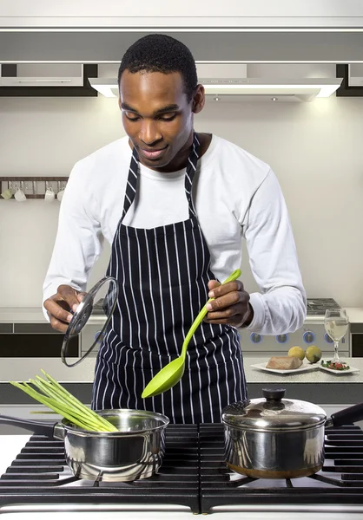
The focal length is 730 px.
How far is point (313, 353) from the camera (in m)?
2.617
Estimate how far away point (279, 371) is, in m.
2.525
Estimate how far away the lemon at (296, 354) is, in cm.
264.6
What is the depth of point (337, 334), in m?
2.609
